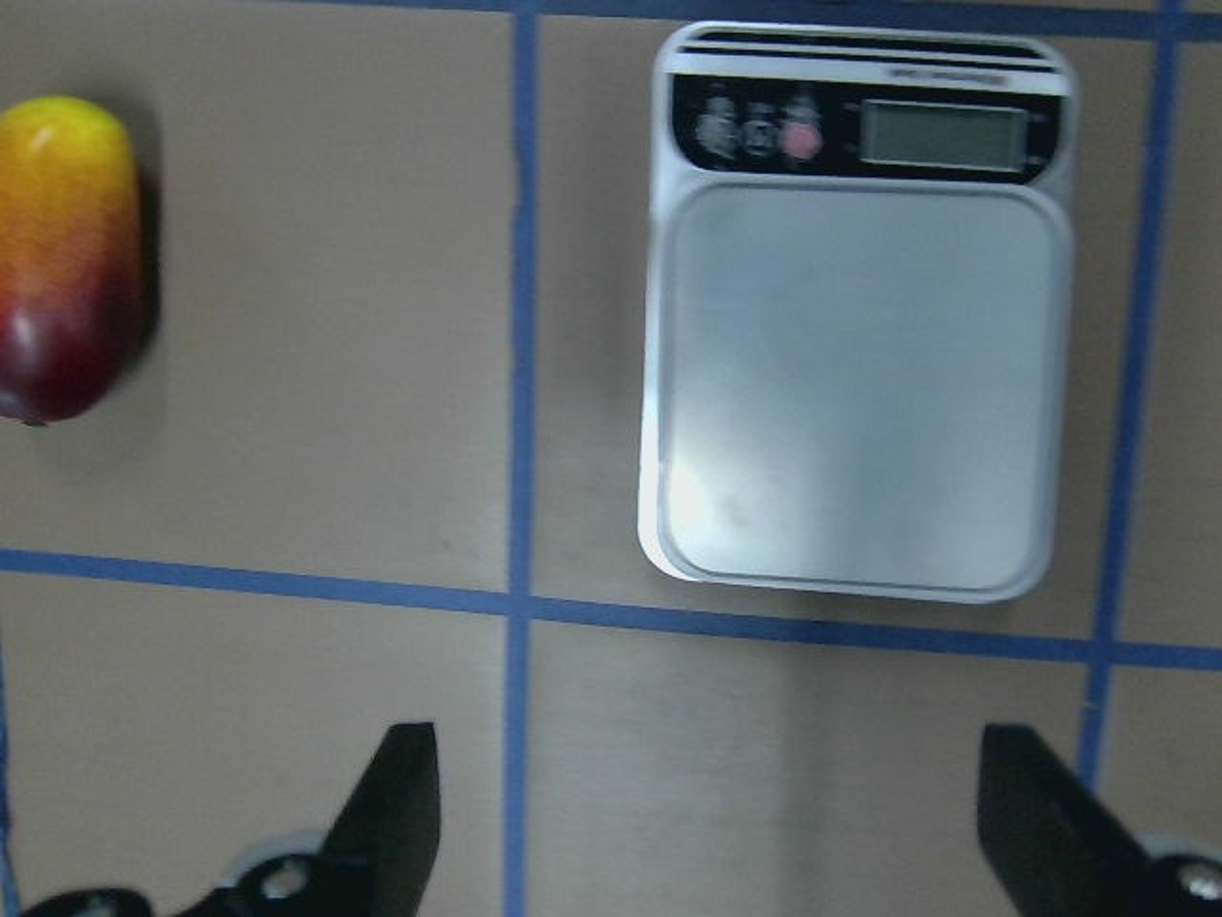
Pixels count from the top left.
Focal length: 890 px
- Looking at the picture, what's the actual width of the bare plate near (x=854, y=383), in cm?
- 15.3 centimeters.
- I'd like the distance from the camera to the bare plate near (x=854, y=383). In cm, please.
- 33.4 centimeters.
